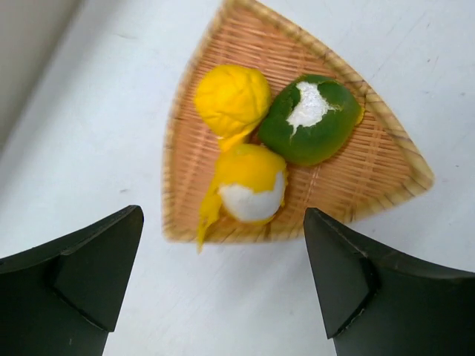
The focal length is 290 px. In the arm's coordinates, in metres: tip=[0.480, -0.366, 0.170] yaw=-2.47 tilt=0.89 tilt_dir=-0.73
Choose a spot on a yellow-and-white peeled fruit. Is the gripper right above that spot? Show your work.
Yellow-and-white peeled fruit: pixel (251, 185)
Going straight down, the gripper lands at: (244, 202)
Offset right in the image ~ 0.006 m
Offset up in the image ~ 0.013 m
Image right, in the arm's axes = (cos(yaw), sin(yaw)) = (cos(-2.47), sin(-2.47)) = (-0.783, -0.622)
Image up, in the arm's axes = (-sin(yaw), cos(yaw)) = (0.622, -0.783)
Move = offset right * image right + offset up * image up = 0.006 * (-0.783, -0.622) + 0.013 * (0.622, -0.783) = (0.003, -0.014) m
Target = tip + move = (0.480, -0.366) + (0.003, -0.014) = (0.483, -0.380) m
Length of the move = sqrt(0.003**2 + (-0.014)**2) = 0.014 m
Lined up (within 0.02 m)? 0.014 < 0.02, so yes
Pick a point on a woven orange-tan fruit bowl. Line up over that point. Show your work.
Woven orange-tan fruit bowl: pixel (349, 185)
Going straight down, the gripper lands at: (244, 202)
Offset right in the image ~ 0.082 m
Offset up in the image ~ 0.013 m
Image right, in the arm's axes = (cos(yaw), sin(yaw)) = (cos(-2.47), sin(-2.47)) = (-0.783, -0.622)
Image up, in the arm's axes = (-sin(yaw), cos(yaw)) = (0.622, -0.783)
Move = offset right * image right + offset up * image up = 0.082 * (-0.783, -0.622) + 0.013 * (0.622, -0.783) = (-0.056, -0.061) m
Target = tip + move = (0.480, -0.366) + (-0.056, -0.061) = (0.424, -0.427) m
Length of the move = sqrt((-0.056)**2 + (-0.061)**2) = 0.083 m
Lined up before the move (within 0.02 m)? 0.083 >= 0.02, so no
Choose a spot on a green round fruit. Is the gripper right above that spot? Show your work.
Green round fruit: pixel (312, 123)
Going straight down, the gripper lands at: (244, 202)
Offset right in the image ~ 0.049 m
Offset up in the image ~ 0.058 m
Image right, in the arm's axes = (cos(yaw), sin(yaw)) = (cos(-2.47), sin(-2.47)) = (-0.783, -0.622)
Image up, in the arm's axes = (-sin(yaw), cos(yaw)) = (0.622, -0.783)
Move = offset right * image right + offset up * image up = 0.049 * (-0.783, -0.622) + 0.058 * (0.622, -0.783) = (-0.002, -0.076) m
Target = tip + move = (0.480, -0.366) + (-0.002, -0.076) = (0.478, -0.442) m
Length of the move = sqrt((-0.002)**2 + (-0.076)**2) = 0.076 m
Lined up (within 0.02 m)? 0.076 >= 0.02, so no
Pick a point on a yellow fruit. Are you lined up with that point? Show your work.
Yellow fruit: pixel (231, 99)
Going straight down, the gripper lands at: (244, 202)
Offset right in the image ~ -0.010 m
Offset up in the image ~ 0.079 m
Image right, in the arm's axes = (cos(yaw), sin(yaw)) = (cos(-2.47), sin(-2.47)) = (-0.783, -0.622)
Image up, in the arm's axes = (-sin(yaw), cos(yaw)) = (0.622, -0.783)
Move = offset right * image right + offset up * image up = -0.010 * (-0.783, -0.622) + 0.079 * (0.622, -0.783) = (0.057, -0.056) m
Target = tip + move = (0.480, -0.366) + (0.057, -0.056) = (0.537, -0.422) m
Length of the move = sqrt(0.057**2 + (-0.056)**2) = 0.080 m
Lined up (within 0.02 m)? 0.080 >= 0.02, so no
